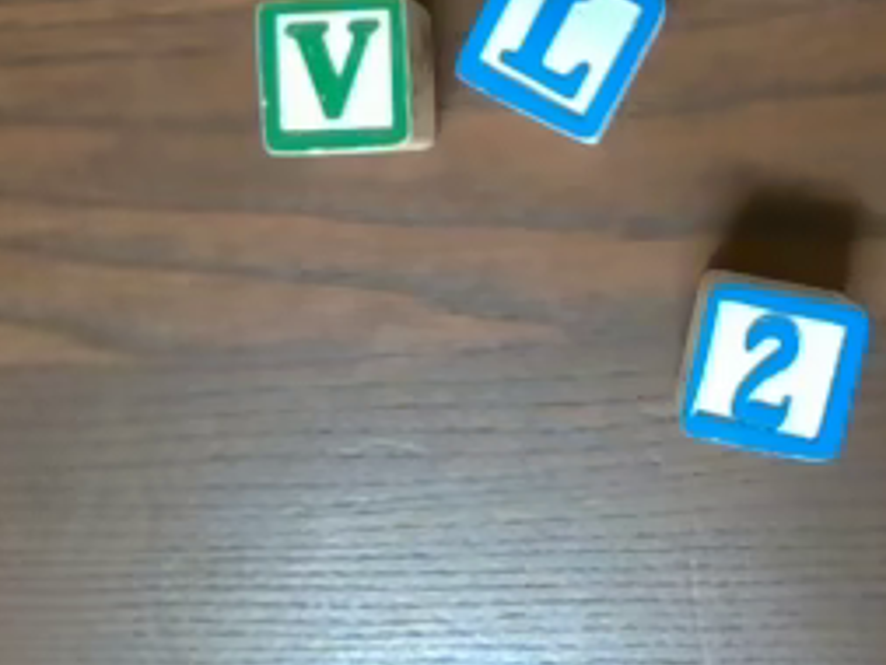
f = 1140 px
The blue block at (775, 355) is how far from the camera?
213 mm
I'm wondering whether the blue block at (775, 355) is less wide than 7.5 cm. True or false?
true
